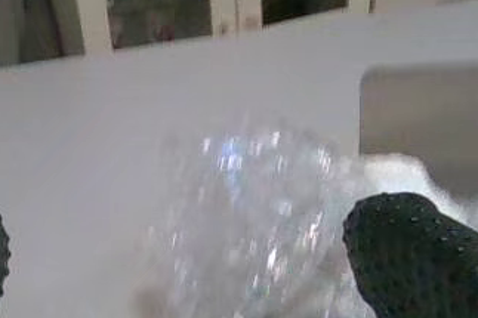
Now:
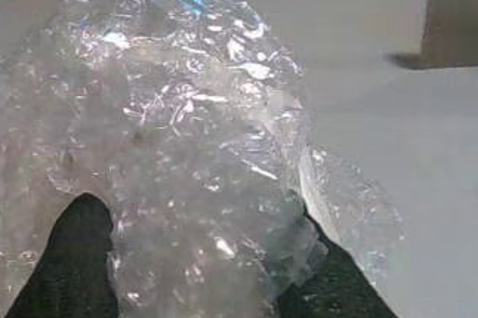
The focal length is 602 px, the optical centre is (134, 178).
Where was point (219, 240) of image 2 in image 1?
moved
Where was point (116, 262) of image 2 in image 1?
moved
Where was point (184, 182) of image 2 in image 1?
moved
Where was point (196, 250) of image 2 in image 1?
moved
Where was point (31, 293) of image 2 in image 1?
on the gripper
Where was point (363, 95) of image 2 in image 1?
hidden
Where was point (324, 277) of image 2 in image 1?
on the gripper
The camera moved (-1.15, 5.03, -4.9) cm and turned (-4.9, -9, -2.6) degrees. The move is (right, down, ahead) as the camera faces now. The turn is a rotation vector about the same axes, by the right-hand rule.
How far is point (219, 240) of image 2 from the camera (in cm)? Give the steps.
In image 1: it moved, so can't triangulate
Depth ≈ 7.7 cm
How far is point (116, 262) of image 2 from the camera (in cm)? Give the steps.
In image 1: it moved, so can't triangulate
Depth ≈ 7.7 cm
